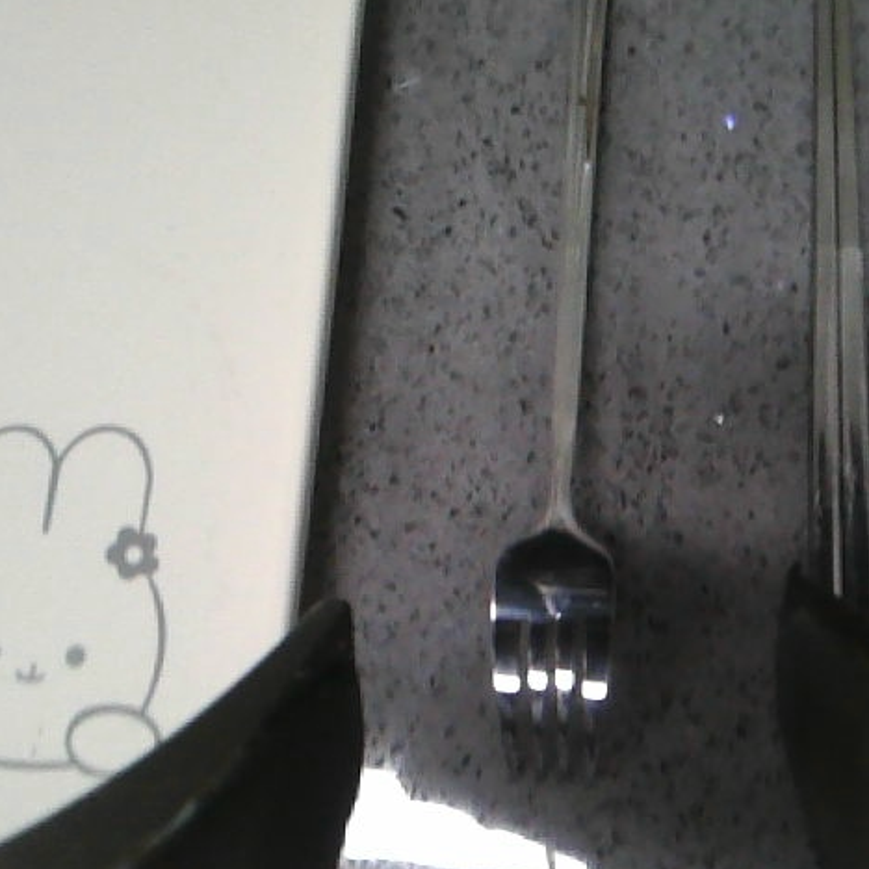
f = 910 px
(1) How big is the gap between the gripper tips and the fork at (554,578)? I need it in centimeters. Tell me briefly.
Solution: Roughly 6.4 centimeters.
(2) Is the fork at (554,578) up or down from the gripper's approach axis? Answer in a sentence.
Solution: It's down.
